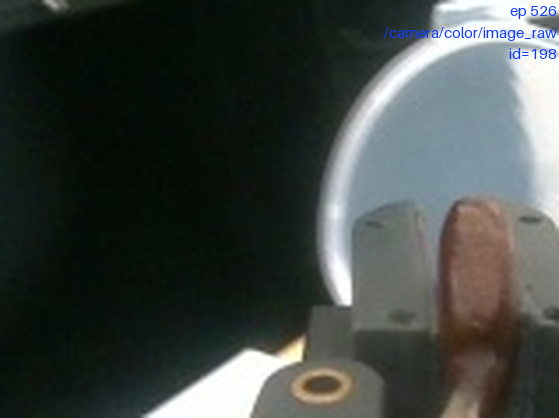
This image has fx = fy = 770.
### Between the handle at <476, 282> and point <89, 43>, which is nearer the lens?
the handle at <476, 282>

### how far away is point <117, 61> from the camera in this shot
about 1.33 m

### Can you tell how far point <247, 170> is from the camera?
about 1.51 m

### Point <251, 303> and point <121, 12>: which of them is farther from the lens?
point <251, 303>

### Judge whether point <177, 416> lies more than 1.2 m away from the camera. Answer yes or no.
no

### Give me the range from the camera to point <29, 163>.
about 1.25 m

